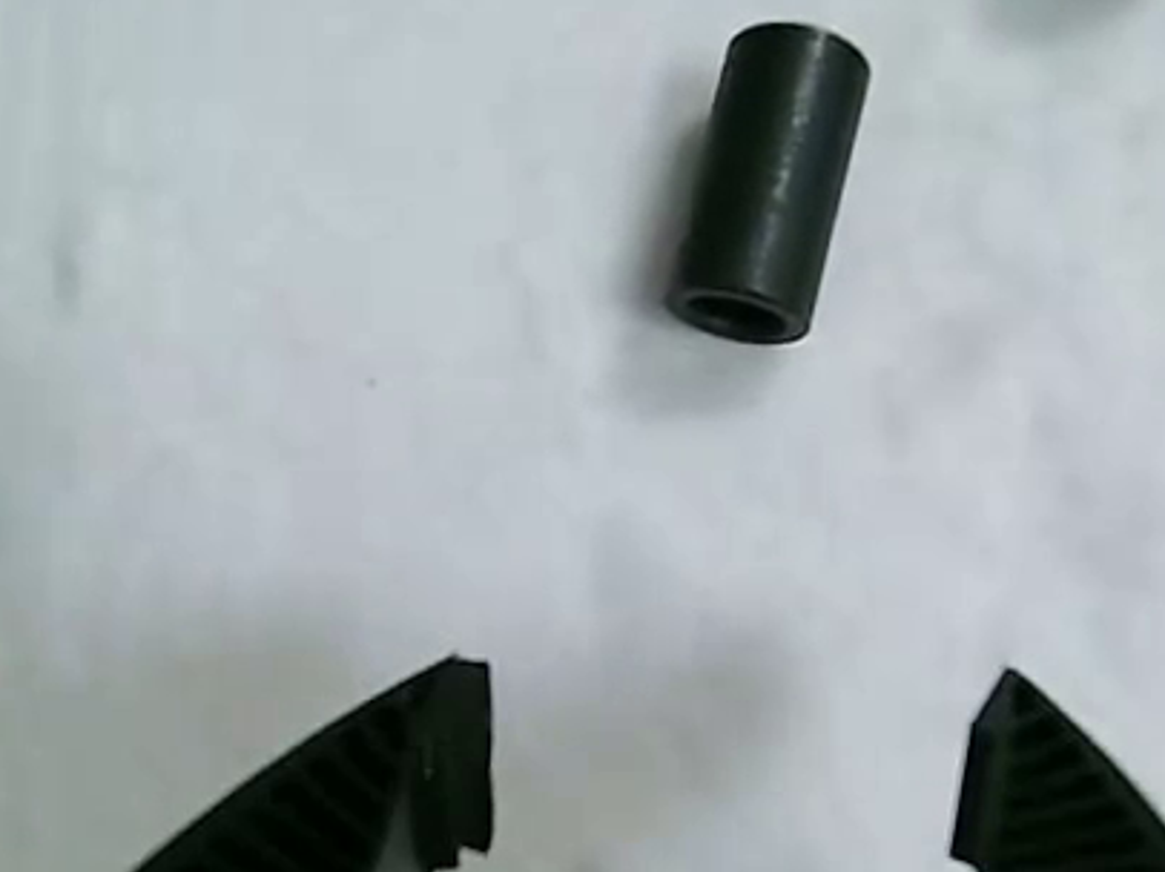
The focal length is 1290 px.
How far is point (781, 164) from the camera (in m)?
0.155
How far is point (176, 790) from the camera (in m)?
0.158
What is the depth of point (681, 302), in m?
0.160
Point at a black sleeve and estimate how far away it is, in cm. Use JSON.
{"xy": [770, 179], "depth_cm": 15.5}
